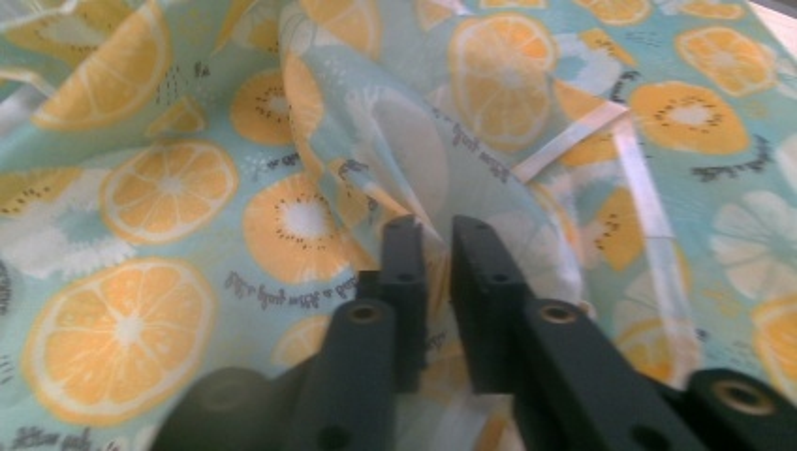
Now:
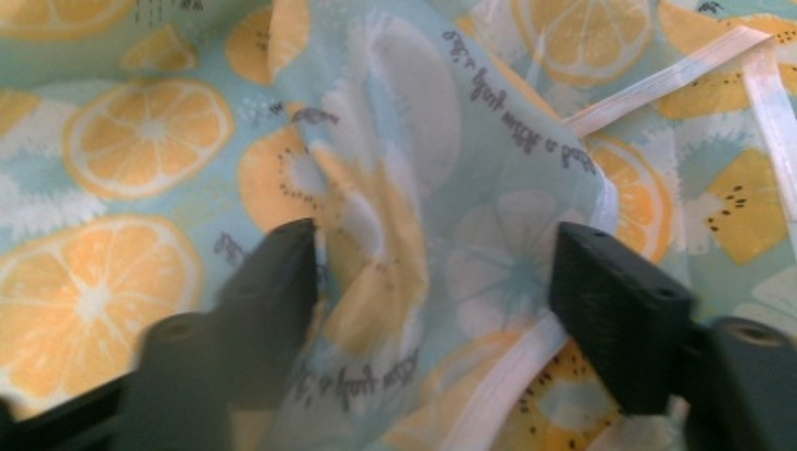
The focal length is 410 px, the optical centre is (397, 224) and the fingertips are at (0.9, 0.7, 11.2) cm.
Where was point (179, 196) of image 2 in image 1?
[195, 241]
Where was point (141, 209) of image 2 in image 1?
[165, 253]
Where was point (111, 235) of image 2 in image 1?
[141, 275]
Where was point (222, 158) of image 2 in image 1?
[229, 208]
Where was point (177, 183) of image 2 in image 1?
[193, 230]
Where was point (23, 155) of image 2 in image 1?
[70, 211]
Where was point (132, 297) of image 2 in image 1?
[161, 325]
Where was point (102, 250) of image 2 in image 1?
[134, 287]
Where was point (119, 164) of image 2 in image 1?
[145, 214]
